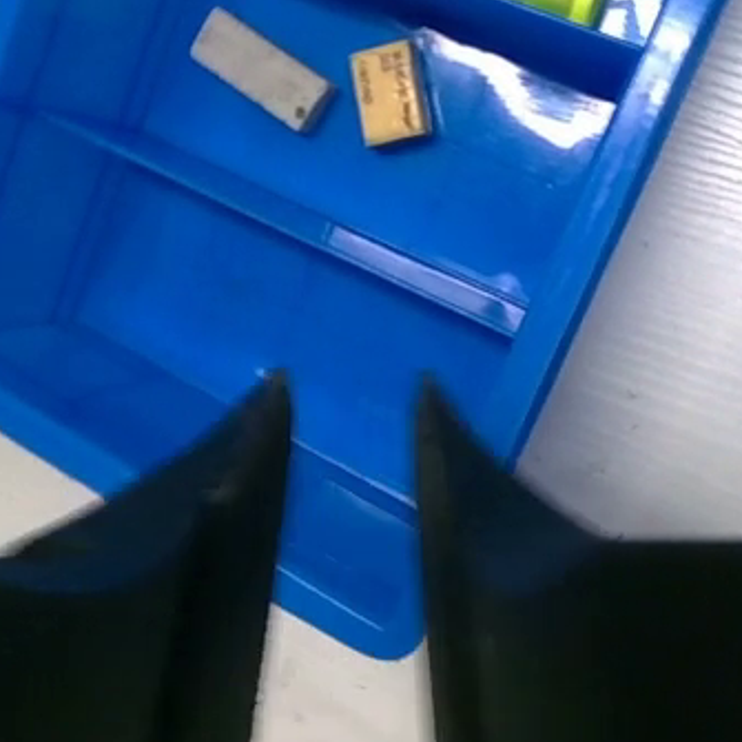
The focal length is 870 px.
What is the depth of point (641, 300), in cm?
28.3
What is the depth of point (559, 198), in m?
0.29
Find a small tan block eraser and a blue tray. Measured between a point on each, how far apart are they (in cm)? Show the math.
Small tan block eraser: at (395, 114), depth: about 29.1 cm
Blue tray: at (134, 246), depth: about 34.3 cm
Difference across the image: about 11.1 cm
Depth difference = 34.3 - 29.1 = 5.2 cm
Straight-line distance = sqrt(difference across the image^2 + depth difference^2) = sqrt(11.1^2 + 5.2^2) = 12.3 cm
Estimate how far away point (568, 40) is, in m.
0.25
